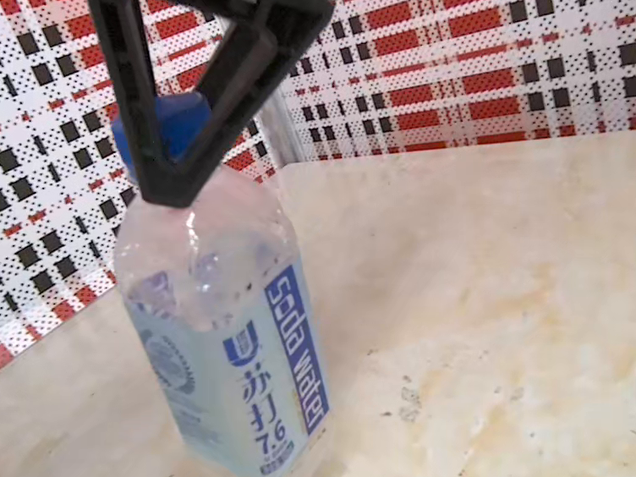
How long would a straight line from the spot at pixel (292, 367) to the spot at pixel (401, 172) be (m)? ~0.487 m
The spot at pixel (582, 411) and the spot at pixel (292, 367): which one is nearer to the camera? the spot at pixel (292, 367)
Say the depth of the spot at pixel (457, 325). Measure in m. ~0.392 m
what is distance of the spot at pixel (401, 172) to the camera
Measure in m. ~0.689 m
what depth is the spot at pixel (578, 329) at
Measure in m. ~0.340 m
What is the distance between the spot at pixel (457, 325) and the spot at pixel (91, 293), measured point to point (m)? ~0.524 m
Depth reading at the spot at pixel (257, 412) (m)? ~0.227 m
